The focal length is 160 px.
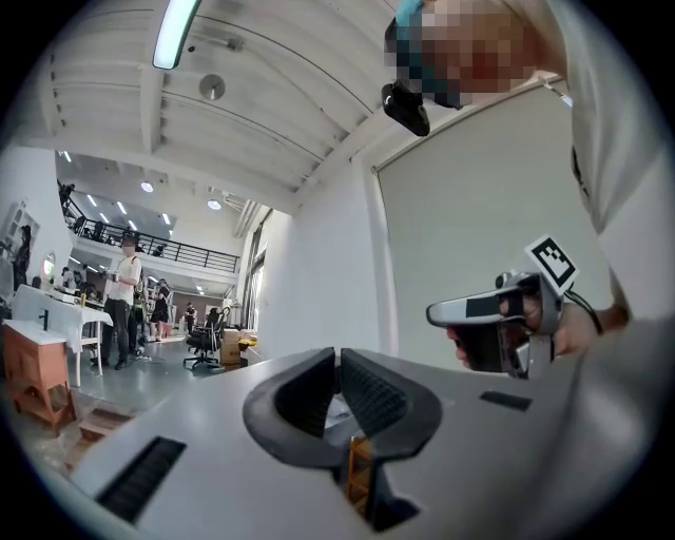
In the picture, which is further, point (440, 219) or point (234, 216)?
point (234, 216)

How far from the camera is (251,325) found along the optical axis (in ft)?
13.505

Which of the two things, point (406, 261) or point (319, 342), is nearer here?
point (406, 261)

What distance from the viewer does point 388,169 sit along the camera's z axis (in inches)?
50.73

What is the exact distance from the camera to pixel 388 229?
1164mm

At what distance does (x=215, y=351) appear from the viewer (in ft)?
7.707

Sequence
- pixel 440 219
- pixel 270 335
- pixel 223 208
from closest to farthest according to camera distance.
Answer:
pixel 440 219 < pixel 270 335 < pixel 223 208

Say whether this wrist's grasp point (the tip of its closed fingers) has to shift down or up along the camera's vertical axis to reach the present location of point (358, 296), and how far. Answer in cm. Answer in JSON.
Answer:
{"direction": "down", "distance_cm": 12.3}

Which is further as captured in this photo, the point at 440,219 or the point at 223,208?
the point at 223,208

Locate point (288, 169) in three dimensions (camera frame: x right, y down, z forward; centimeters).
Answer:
(-60.7, -124.7, 173.4)

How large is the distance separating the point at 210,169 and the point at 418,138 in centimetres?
215.5

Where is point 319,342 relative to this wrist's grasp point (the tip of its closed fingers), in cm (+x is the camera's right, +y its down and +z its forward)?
(-15.7, 53.4, 110.5)

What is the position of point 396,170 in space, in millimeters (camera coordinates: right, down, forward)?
(513, -875, 1219)

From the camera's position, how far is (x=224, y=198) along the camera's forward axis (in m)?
4.875

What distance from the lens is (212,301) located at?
5.548 m

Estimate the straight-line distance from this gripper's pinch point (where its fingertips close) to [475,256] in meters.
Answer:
0.928

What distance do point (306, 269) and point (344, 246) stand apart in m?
0.569

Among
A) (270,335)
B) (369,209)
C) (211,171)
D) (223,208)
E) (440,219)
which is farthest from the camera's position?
(223,208)

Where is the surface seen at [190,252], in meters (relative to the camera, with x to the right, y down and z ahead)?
(-5.714, -0.667, 4.866)

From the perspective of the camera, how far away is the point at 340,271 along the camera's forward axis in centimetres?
120.1

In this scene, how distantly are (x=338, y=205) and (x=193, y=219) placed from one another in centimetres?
652.3

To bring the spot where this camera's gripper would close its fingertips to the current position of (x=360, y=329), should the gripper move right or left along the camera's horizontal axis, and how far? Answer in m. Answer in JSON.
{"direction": "right", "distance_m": 0.131}

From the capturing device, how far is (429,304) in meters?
0.829

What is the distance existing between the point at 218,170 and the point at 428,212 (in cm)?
218.2

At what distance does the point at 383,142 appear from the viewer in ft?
3.776

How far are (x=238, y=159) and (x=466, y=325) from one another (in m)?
2.328

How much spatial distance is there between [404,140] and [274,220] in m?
2.719
